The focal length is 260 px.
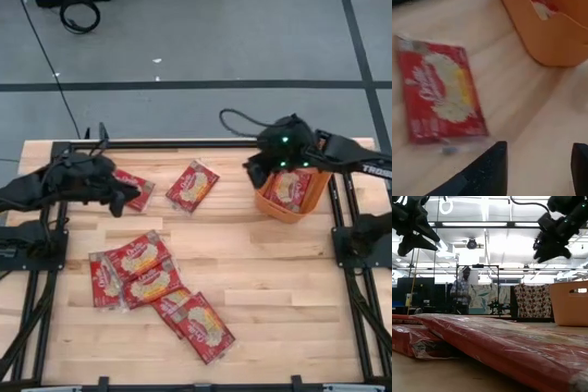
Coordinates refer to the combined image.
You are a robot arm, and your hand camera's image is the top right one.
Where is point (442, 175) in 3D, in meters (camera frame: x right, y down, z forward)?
(-0.054, 0.089, 0.299)

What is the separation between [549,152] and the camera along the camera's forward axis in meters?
0.383

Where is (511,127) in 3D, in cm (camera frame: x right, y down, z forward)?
(3.2, 4.4, 38.0)

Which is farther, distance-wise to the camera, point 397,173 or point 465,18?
point 465,18

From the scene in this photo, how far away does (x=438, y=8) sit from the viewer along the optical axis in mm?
458

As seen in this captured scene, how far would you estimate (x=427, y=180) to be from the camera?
290mm

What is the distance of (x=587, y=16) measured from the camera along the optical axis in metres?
0.558

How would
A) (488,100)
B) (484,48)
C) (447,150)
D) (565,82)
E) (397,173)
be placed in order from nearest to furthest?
(397,173), (447,150), (488,100), (484,48), (565,82)

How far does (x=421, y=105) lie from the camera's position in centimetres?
31.5

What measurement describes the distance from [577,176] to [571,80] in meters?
0.445

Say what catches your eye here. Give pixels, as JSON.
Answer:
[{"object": "packet", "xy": [542, 1]}, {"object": "orange basket", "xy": [562, 13]}]

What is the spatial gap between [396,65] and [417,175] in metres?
0.152

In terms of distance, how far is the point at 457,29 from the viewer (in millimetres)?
449

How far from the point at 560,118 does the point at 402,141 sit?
0.849ft

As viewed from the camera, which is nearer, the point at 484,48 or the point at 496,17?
the point at 484,48

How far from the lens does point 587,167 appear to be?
8.1cm

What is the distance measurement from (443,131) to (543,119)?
0.586 feet

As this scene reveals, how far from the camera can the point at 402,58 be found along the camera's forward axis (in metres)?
0.349
